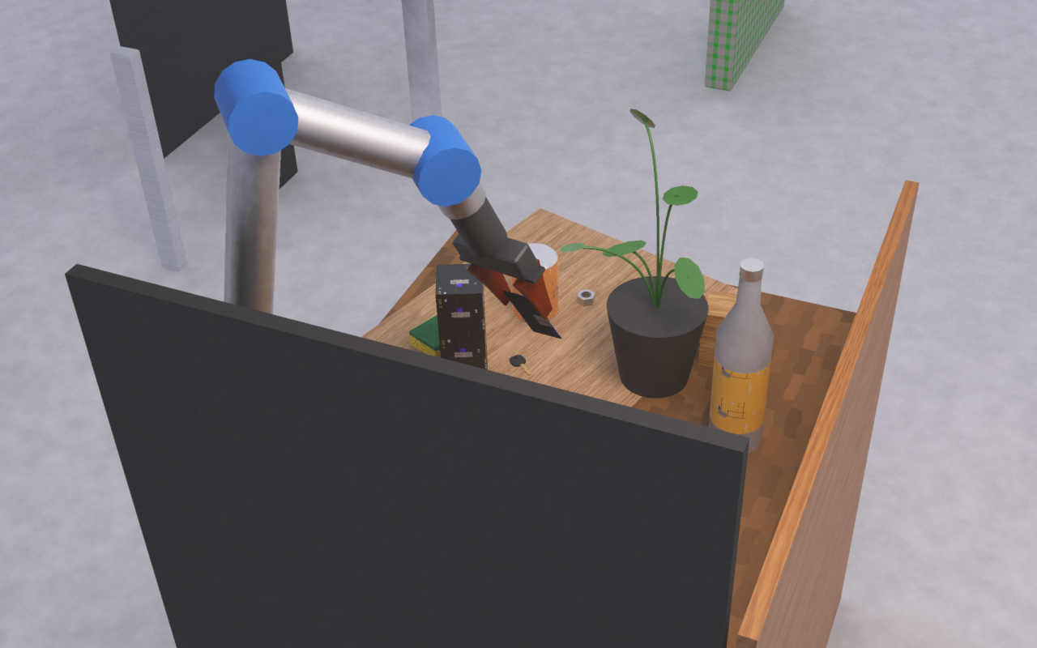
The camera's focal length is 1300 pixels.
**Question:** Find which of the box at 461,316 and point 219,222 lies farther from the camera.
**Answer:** Point 219,222.

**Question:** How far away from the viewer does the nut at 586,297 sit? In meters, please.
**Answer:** Approx. 2.1 m.

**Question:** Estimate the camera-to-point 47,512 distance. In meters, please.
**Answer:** Approx. 2.7 m.

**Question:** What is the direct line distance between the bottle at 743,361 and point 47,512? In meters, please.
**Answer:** Approx. 1.7 m.

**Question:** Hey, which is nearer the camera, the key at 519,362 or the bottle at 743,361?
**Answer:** The bottle.

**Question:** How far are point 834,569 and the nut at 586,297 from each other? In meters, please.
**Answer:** Approx. 0.6 m.

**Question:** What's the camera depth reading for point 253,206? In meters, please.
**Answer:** Approx. 1.4 m.

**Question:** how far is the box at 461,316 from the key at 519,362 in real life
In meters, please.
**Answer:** Approx. 0.2 m.

